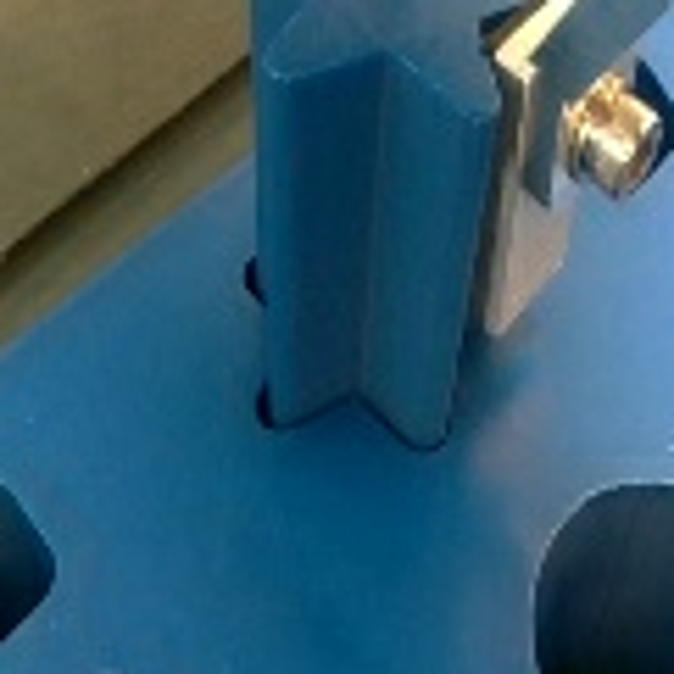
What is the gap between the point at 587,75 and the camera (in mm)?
113

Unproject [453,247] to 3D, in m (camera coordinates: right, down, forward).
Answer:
(0.016, -0.009, 0.122)

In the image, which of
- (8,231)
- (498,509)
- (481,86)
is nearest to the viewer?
(481,86)

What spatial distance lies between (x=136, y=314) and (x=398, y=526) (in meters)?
0.06

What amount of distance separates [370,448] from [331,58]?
0.05 m

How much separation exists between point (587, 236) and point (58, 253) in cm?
14.2

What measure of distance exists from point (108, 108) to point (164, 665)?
160 mm

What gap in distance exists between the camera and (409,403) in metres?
0.14

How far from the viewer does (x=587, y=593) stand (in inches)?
5.90

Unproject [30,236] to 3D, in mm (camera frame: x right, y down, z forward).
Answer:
(-83, -20, 242)

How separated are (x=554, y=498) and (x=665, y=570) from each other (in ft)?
0.09

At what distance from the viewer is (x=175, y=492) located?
0.14 m

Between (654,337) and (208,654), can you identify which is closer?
(208,654)

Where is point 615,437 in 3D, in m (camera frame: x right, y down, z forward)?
(0.047, 0.013, 0.144)

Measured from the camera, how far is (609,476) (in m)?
0.14

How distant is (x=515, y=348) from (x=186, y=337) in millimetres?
59

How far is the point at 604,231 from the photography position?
17.0 cm

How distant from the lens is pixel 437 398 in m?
0.14

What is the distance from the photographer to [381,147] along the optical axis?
123 mm

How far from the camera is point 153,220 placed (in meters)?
0.25

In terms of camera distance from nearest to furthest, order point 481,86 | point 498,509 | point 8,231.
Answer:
point 481,86
point 498,509
point 8,231

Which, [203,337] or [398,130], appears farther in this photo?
[203,337]

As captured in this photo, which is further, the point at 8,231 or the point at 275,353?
the point at 8,231
